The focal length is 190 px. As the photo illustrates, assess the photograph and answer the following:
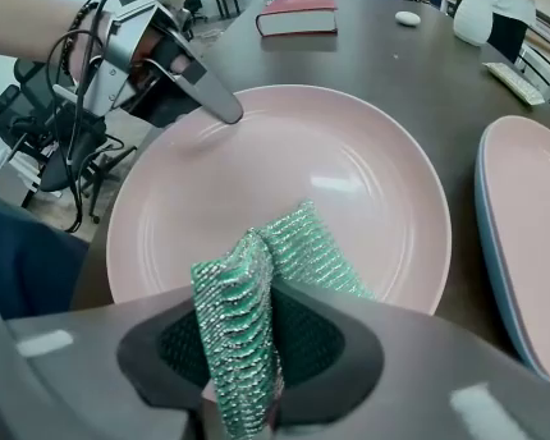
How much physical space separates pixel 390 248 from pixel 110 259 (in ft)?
0.73

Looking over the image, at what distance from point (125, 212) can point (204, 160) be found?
0.305ft

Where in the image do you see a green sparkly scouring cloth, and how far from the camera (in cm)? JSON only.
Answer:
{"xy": [242, 333], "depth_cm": 7.8}

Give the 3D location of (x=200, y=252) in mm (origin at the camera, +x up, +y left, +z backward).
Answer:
(-27, 59, -149)

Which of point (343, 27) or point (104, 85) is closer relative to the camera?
point (104, 85)

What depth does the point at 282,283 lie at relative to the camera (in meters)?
0.10

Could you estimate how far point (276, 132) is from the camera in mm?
174

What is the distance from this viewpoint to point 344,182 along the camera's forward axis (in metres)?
0.15

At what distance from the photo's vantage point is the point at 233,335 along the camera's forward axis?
7.7cm

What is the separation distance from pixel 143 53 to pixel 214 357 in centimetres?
20.5

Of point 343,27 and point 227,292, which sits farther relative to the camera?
point 343,27

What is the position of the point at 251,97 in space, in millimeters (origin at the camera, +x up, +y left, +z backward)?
(125, 22, -174)

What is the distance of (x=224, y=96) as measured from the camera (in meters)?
0.15

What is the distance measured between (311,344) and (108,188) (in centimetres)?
171.2

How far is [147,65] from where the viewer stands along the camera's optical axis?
0.11 m

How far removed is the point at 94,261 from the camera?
15.3 centimetres

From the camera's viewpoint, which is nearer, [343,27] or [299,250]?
[299,250]

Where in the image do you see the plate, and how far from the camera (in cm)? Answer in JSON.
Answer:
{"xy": [266, 186], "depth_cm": 16.3}

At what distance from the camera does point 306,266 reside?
0.12 metres
